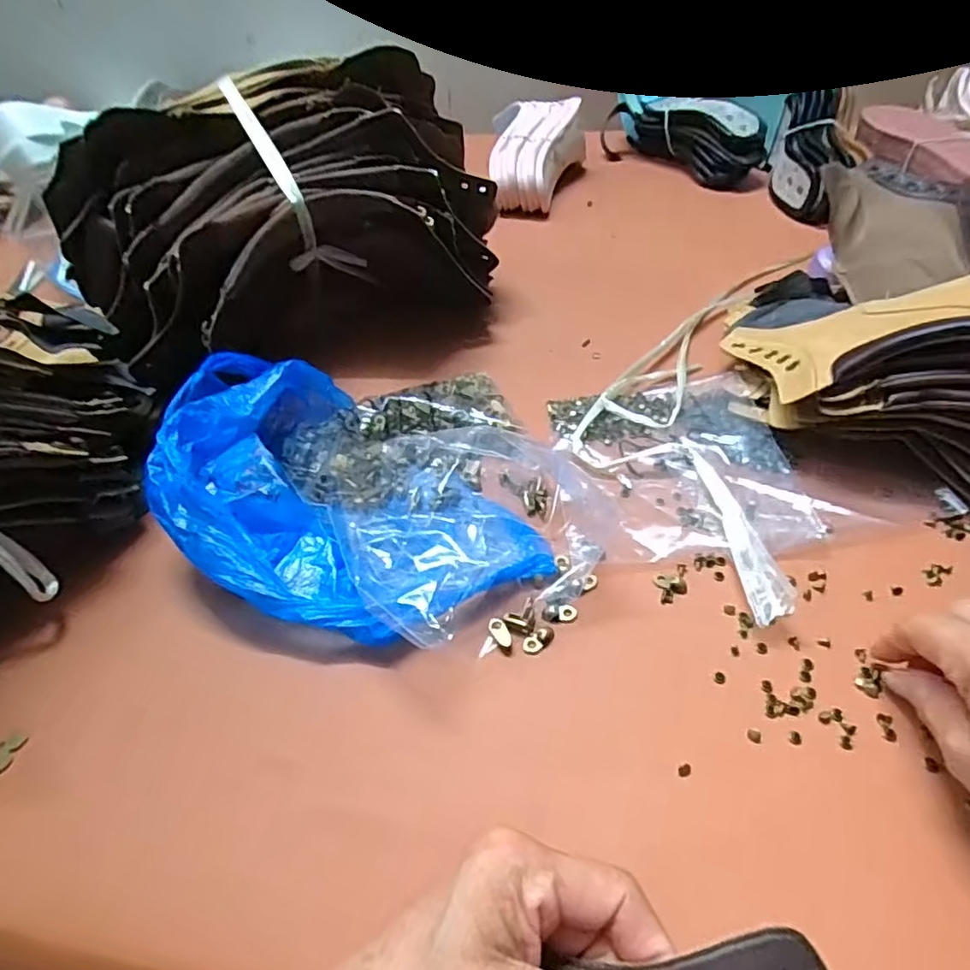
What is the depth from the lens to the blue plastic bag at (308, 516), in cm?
36.5
